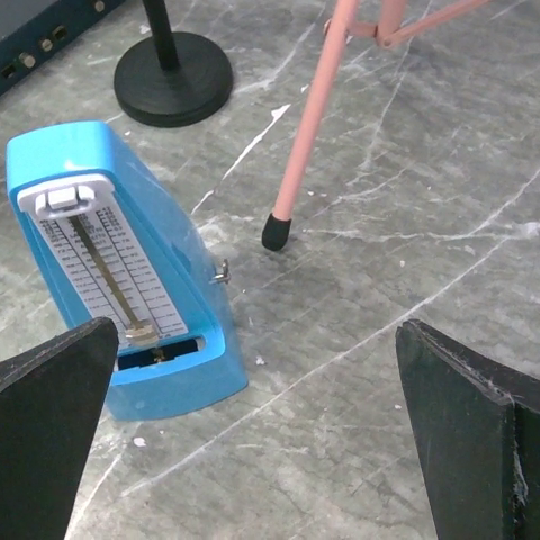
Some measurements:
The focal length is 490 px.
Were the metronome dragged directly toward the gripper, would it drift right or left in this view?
Right.
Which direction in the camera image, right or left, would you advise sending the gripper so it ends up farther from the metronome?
Right.
